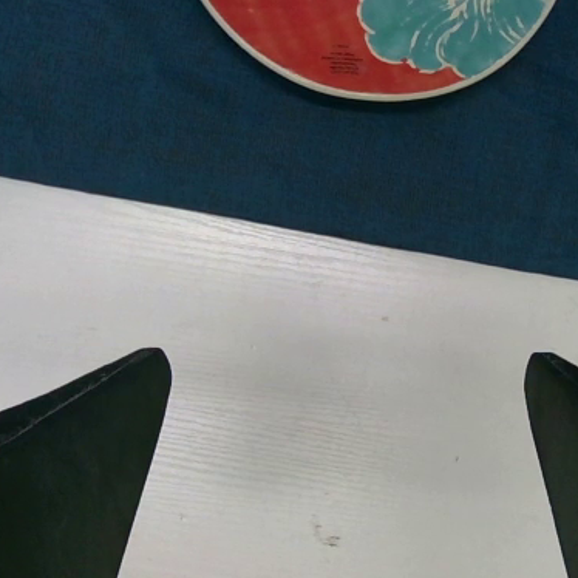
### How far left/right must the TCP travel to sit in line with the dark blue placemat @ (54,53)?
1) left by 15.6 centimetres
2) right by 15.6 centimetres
1

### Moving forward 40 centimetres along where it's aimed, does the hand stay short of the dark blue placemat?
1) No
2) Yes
1

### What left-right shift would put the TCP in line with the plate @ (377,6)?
right by 0.9 centimetres

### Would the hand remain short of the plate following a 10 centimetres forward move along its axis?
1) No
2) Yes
2

